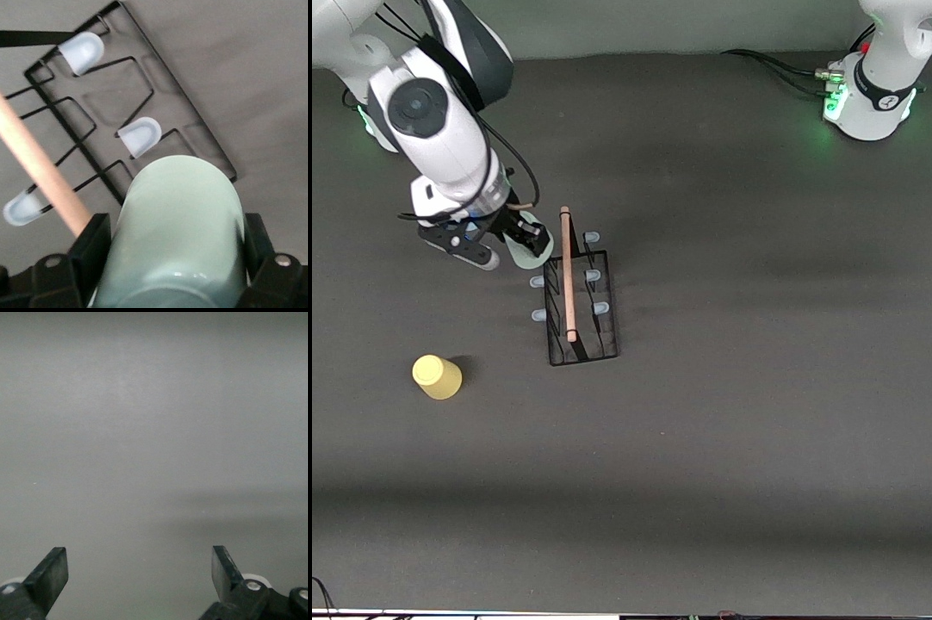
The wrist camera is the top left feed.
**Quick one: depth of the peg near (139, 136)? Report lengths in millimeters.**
208 millimeters

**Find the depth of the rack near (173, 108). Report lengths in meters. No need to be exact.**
0.36 meters

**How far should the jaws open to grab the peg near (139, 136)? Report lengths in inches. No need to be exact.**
1 inch

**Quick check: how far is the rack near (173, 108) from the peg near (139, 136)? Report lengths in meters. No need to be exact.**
0.15 meters

